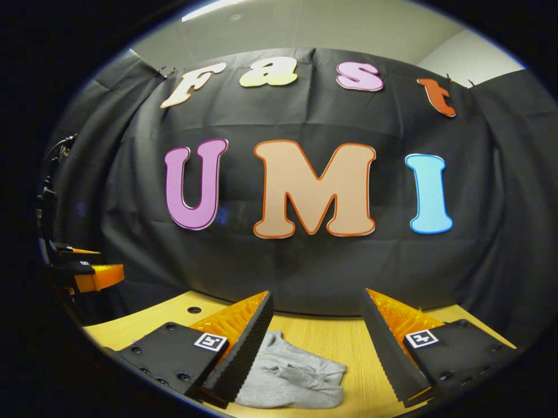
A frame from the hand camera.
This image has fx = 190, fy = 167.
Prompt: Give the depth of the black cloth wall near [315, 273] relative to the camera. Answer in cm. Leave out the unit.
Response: 51.5

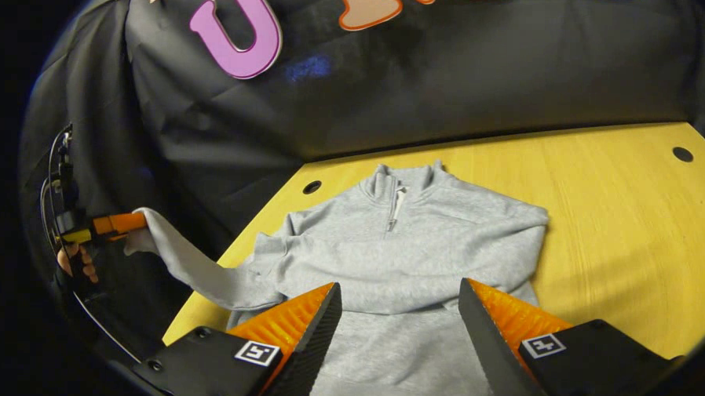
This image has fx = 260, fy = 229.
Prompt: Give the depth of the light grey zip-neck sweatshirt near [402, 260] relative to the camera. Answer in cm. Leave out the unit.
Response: 34.0

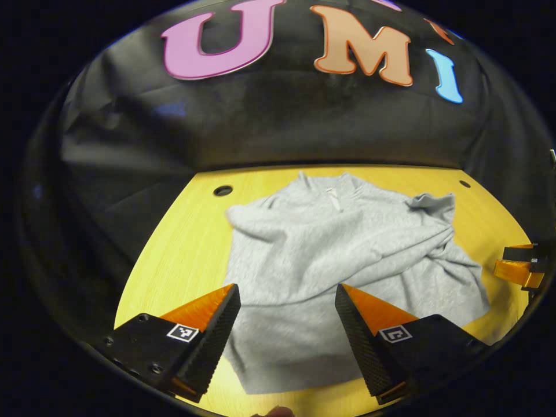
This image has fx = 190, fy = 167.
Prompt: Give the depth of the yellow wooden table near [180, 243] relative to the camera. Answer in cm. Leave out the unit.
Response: 32.2

